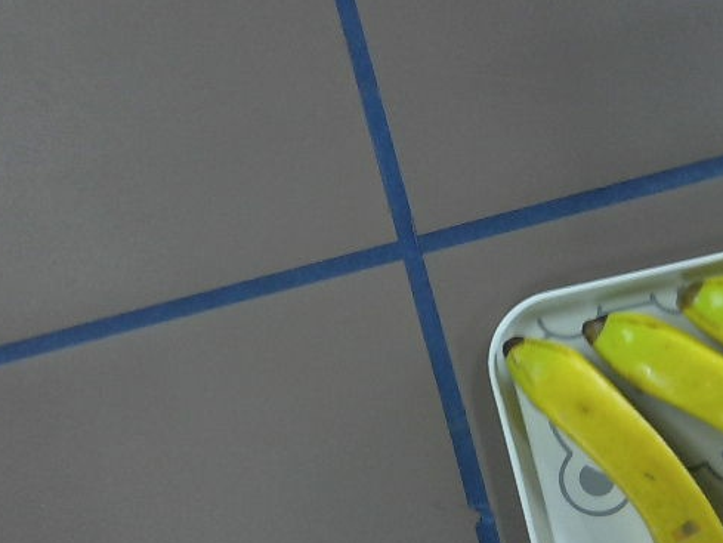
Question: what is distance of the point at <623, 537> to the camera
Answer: 0.313 meters

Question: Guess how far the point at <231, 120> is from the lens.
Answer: 0.361 meters

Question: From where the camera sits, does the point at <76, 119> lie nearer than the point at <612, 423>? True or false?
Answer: False

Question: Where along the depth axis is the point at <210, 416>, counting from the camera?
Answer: 0.347 meters

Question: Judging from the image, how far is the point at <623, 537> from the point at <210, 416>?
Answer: 0.209 meters

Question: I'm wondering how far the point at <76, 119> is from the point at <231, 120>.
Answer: 0.083 meters

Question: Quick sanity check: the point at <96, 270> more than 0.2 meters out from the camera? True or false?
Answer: True

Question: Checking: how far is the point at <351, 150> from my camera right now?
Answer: 0.351 meters

